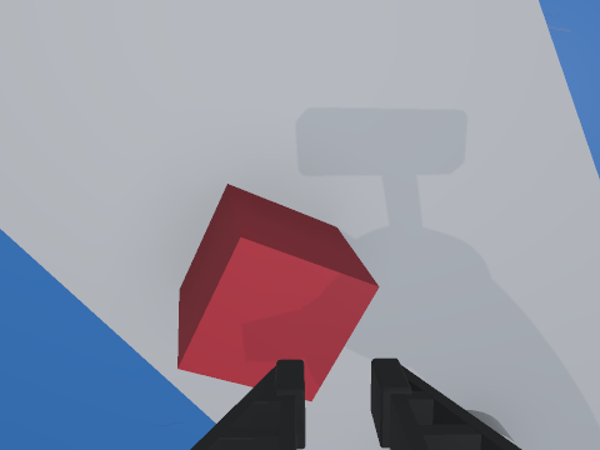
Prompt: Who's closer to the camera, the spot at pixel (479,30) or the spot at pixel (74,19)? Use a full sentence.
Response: Of the spot at pixel (479,30) and the spot at pixel (74,19), the shallower in depth is the spot at pixel (74,19).

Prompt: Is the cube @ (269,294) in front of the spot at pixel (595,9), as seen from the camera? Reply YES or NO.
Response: YES

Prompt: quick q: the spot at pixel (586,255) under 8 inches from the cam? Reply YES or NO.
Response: NO

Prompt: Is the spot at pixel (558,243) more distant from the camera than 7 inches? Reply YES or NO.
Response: YES

